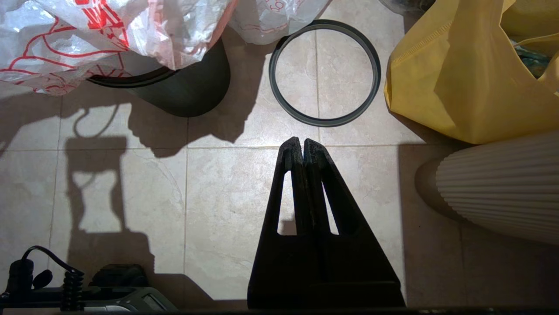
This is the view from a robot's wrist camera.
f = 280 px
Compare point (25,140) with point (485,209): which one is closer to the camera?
It looks like point (485,209) is nearer.

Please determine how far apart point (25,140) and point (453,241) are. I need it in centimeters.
Roughly 100.6 cm.

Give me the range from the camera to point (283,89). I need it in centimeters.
65.8 cm, roughly.

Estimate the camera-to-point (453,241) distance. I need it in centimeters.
About 61.3 cm.

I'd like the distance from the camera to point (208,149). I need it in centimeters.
Depth: 64.8 cm.

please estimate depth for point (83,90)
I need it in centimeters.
I'd estimate 66.6 cm.

